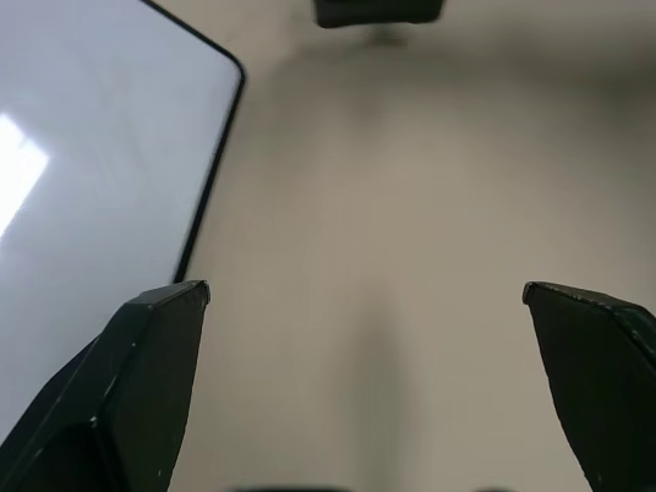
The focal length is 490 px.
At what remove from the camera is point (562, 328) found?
0.289 ft

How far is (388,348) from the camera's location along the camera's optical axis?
0.585ft

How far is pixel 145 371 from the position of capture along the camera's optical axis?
0.068 metres

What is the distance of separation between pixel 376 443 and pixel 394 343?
0.123 ft

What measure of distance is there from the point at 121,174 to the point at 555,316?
0.147m

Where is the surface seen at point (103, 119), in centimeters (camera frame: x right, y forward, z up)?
(-8.2, 17.6, 4.7)

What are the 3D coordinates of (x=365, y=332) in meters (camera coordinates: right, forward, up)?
(0.014, 0.183, -0.033)

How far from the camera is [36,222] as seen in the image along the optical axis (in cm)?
14.6

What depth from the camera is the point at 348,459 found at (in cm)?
15.4

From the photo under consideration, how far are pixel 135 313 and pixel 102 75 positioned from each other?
14.6cm

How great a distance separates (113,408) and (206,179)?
0.149 metres

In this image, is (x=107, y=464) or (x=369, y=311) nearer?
(x=107, y=464)

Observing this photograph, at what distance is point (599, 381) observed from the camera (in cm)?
7.5

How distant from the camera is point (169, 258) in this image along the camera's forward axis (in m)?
0.171

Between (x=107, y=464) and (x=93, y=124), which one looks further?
(x=93, y=124)

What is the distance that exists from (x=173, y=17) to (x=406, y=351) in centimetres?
18.1

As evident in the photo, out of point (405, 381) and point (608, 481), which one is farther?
point (405, 381)

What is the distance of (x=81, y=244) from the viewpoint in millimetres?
152

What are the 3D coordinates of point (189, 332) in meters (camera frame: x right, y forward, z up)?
(-0.026, 0.090, -0.016)

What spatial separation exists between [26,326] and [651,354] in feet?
0.479

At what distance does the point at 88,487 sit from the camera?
0.196 ft
